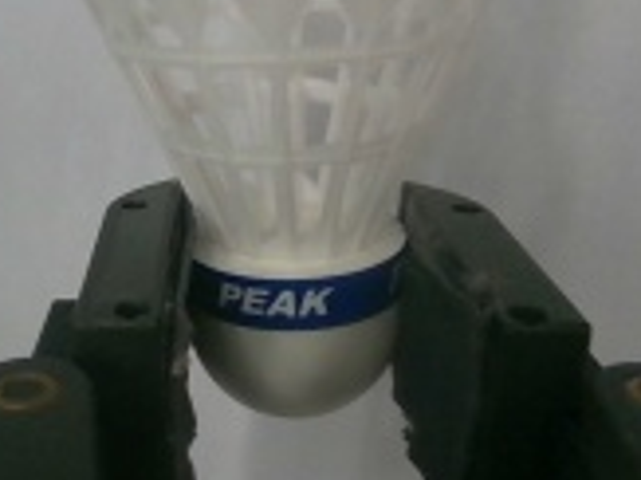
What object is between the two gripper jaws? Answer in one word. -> Shuttlecock
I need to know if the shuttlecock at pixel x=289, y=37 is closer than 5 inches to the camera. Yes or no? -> yes
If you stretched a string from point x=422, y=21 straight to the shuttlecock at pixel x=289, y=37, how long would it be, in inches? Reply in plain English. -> That's roughly 0.5 inches.
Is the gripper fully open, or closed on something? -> Closed on something
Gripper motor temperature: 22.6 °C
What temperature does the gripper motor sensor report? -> The gripper motor sensor reports 22.6 °C.
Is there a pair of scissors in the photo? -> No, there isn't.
